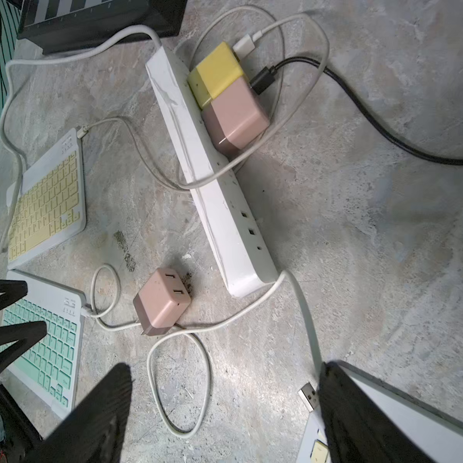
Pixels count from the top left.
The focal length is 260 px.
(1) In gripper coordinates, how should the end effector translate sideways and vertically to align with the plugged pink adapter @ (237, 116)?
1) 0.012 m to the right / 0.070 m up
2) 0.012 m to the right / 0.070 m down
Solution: 1
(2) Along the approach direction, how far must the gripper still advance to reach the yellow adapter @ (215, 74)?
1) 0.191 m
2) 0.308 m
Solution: 1
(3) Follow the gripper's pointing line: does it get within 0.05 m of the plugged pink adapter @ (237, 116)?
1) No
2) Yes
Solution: 1
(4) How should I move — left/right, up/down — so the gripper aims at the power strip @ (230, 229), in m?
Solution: 0.006 m to the right / 0.007 m up.
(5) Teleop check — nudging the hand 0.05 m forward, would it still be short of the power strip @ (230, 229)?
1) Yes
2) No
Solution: 1
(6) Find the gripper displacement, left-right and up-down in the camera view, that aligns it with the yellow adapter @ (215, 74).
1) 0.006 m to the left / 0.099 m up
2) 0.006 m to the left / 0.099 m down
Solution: 1
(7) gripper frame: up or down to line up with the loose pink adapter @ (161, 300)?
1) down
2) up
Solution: 1
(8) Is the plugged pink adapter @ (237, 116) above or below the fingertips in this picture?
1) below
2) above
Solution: 2
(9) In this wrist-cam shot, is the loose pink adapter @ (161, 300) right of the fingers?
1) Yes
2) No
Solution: 2
